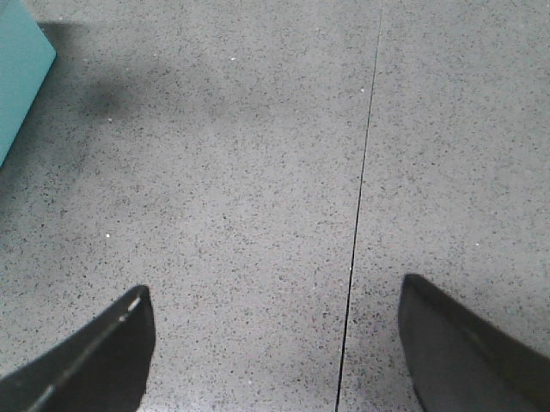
<question>Taking depth into account, what's the distance between pixel column 22, row 51 and pixel column 151, row 130?
A: 51.4 centimetres
B: 9.6 centimetres
C: 16.9 centimetres
D: 29.4 centimetres</question>
<answer>C</answer>
<question>If I'm looking through this camera, how far away is pixel column 332, row 234?
A: 63.9 centimetres
B: 36.3 centimetres
C: 197.7 centimetres
D: 112.3 centimetres</question>
<answer>B</answer>
<question>How far from the camera would you say pixel column 533, row 66 is?
A: 193.2 centimetres
B: 68.0 centimetres
C: 40.3 centimetres
D: 114.6 centimetres</question>
<answer>C</answer>
<question>depth from camera for pixel column 22, row 51
A: 30.3 centimetres
B: 46.1 centimetres</question>
<answer>B</answer>
<question>From this vantage point, how far off is pixel column 100, row 334?
A: 4.1 centimetres
B: 8.7 centimetres</question>
<answer>B</answer>
<question>Checking: how far is pixel column 100, row 334 from pixel column 332, row 234?
A: 91.8 centimetres
B: 51.5 centimetres
C: 28.9 centimetres
D: 16.2 centimetres</question>
<answer>C</answer>
